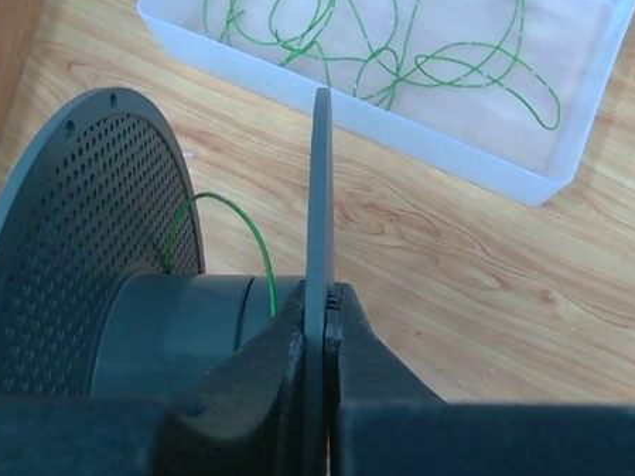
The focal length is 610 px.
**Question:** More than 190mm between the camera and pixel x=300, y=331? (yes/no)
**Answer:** No

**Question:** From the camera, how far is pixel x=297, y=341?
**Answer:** 104mm

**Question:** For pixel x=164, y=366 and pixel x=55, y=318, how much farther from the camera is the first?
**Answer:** 22mm

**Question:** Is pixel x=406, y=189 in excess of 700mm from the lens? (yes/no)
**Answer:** No

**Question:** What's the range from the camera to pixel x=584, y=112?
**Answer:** 374mm

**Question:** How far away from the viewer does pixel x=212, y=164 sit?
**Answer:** 421mm

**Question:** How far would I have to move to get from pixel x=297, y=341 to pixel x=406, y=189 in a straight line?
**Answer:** 314mm

